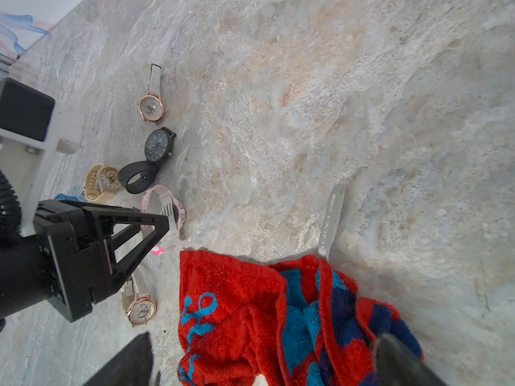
### If the picture were mirrored vertically, on which side of the pink-strapped watch at pixel (160,204) would the grey lettered strip at pixel (331,220) show up, left or right?
right

### If you set aside whichever of the pink-strapped watch at pixel (160,204) and the grey lettered strip at pixel (331,220) is farther from the camera, is the pink-strapped watch at pixel (160,204) what remains?
no

### Suppose a robot labels objects in order along a horizontal pass, and the pink-strapped watch at pixel (160,204) gets an earlier label than the grey lettered strip at pixel (331,220). Did it start at the left or right?
left

### To touch the grey lettered strip at pixel (331,220), would the camera have to travel farther than the pink-strapped watch at pixel (160,204) is from it?
no

